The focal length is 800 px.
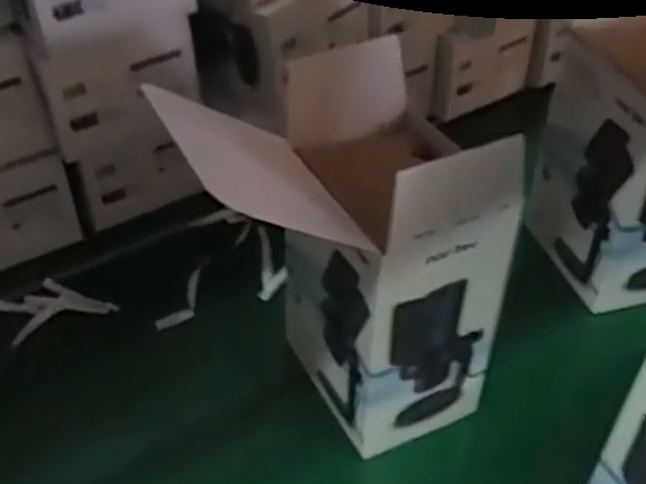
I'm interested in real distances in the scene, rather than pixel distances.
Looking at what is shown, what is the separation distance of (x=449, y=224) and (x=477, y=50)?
22.30 inches

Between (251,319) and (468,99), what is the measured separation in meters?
0.454

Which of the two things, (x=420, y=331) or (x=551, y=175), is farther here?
(x=551, y=175)

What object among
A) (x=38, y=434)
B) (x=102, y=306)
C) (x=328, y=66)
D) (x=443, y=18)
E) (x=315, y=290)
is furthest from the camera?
(x=443, y=18)

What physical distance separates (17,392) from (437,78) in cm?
65.1

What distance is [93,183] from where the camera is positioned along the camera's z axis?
881 millimetres

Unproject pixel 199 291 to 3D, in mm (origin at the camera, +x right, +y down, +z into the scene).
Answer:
(-131, 53, 845)

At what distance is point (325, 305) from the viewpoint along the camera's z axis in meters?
0.658

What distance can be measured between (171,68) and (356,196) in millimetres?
288

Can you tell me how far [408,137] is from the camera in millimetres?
671

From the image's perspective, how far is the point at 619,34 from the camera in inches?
30.34

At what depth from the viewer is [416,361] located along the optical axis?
0.630m

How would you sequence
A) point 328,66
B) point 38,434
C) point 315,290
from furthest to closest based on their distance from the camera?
point 38,434, point 315,290, point 328,66

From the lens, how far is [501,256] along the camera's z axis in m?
0.600

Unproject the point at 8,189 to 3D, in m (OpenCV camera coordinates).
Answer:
(-0.333, -0.055, 0.840)

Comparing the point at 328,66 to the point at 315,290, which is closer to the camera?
the point at 328,66

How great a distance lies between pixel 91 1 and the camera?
734 mm

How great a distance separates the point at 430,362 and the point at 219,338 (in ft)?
0.847

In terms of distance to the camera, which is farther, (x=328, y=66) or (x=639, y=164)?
(x=639, y=164)

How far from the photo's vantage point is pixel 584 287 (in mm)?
825

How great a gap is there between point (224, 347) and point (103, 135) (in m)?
0.265

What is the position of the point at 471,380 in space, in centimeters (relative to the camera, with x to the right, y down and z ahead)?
(12.7, 11.9, 69.6)

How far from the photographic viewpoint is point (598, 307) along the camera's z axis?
810mm
